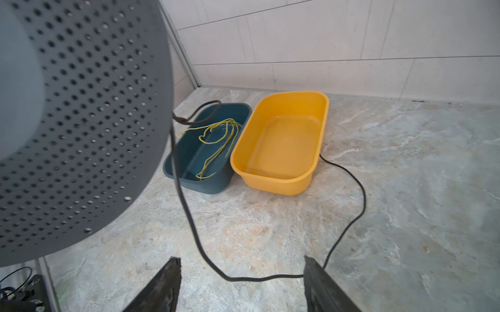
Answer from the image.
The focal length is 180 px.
Q: left/right distance from the fingertips to the yellow tub at (278,150)
In centimetres, please.
A: Right by 9.3cm
Q: what is distance of the yellow tub at (278,150) to the camera
In centimetres, please.
A: 40.9cm
